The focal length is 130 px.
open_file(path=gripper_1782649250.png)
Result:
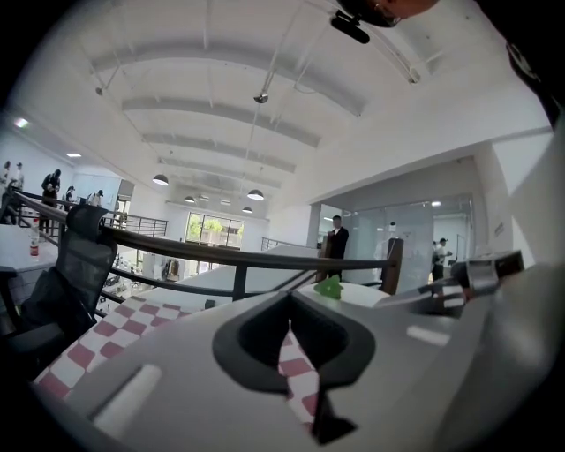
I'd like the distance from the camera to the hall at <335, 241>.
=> 2.60 m.
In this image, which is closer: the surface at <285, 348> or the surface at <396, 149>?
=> The surface at <285, 348>.
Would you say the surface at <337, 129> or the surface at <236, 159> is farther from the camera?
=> The surface at <236, 159>.
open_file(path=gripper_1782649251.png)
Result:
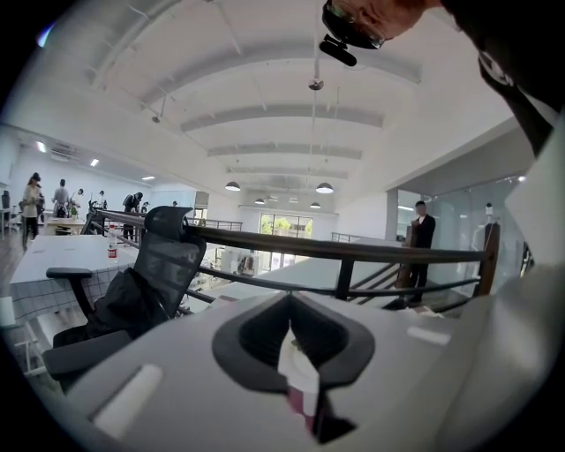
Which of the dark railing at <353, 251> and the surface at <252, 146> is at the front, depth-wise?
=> The dark railing at <353, 251>.
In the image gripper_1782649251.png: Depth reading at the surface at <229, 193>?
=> 5.50 m.
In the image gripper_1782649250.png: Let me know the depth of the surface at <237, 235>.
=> 5.40 m.
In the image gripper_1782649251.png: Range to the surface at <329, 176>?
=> 4.71 m.
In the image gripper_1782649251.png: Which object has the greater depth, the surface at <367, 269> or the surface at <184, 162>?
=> The surface at <184, 162>.
